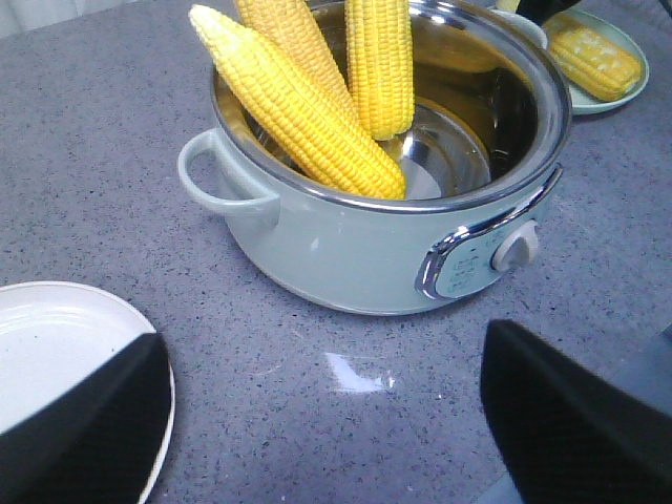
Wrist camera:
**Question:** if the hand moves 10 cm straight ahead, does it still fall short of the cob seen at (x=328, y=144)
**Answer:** yes

